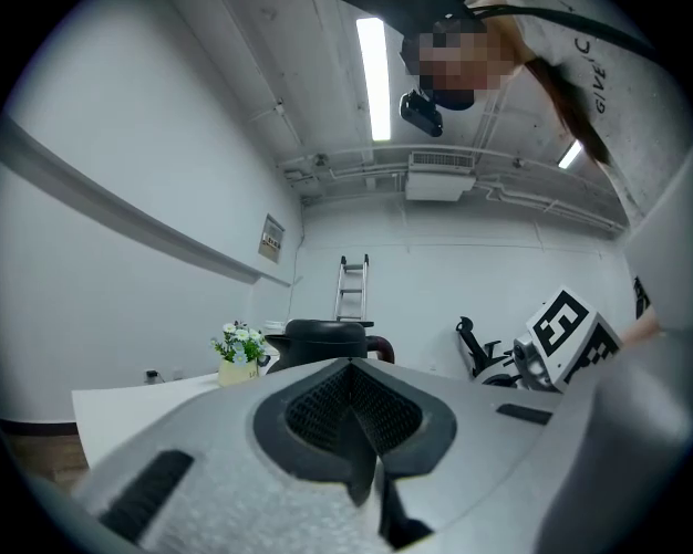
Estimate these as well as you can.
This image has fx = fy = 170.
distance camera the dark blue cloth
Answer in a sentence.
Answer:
I can't find the dark blue cloth in this picture.
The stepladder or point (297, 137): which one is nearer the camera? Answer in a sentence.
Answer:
The nearer to the camera, of the stepladder and point (297, 137), is point (297, 137).
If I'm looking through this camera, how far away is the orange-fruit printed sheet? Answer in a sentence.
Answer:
I can't see the orange-fruit printed sheet here.
